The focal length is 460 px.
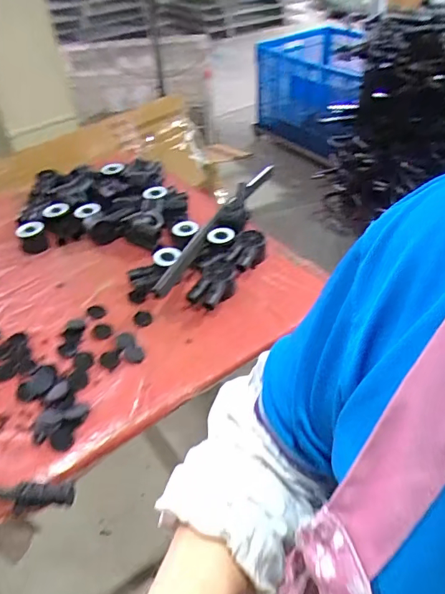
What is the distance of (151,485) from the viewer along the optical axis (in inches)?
57.82

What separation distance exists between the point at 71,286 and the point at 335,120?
1.913m

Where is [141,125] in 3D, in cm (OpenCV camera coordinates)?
(-27.2, -58.0, 154.4)

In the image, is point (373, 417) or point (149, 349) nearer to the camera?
point (373, 417)

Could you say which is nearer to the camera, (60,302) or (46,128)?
(60,302)

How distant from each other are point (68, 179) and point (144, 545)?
3.521 feet

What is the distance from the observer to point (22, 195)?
1074 mm

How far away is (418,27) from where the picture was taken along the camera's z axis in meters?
1.734

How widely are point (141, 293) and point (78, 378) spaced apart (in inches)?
7.83

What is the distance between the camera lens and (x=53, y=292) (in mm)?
878

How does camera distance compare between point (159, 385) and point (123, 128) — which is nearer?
point (159, 385)

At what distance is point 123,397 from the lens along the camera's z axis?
2.216ft

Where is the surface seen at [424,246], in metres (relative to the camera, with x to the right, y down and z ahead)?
(0.095, -0.024, 0.216)

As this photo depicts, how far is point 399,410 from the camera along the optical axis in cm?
19.2

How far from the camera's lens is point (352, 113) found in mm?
2265

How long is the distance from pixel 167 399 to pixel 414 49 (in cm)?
171.9

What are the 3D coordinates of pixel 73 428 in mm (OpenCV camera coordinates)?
(-208, 183, 638)

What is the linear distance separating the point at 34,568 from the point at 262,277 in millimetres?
1025

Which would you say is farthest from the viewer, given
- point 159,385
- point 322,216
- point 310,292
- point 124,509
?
point 322,216

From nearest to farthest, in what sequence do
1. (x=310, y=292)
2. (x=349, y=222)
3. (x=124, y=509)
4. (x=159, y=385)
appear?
(x=159, y=385) < (x=310, y=292) < (x=124, y=509) < (x=349, y=222)

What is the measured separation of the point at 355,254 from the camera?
0.255m

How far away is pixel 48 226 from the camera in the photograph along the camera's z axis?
1032 millimetres

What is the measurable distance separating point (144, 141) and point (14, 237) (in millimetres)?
609
